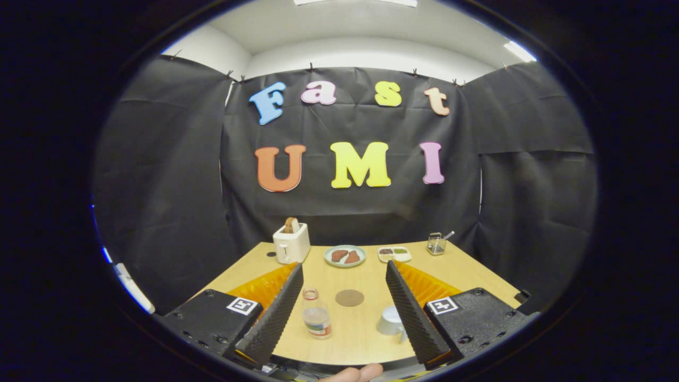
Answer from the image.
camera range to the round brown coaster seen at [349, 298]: 477 millimetres
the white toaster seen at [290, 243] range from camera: 693 millimetres
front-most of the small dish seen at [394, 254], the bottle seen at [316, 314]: the bottle
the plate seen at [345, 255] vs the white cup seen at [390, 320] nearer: the white cup
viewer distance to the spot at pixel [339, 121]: 950 millimetres
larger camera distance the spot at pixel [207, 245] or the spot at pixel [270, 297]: the spot at pixel [207, 245]
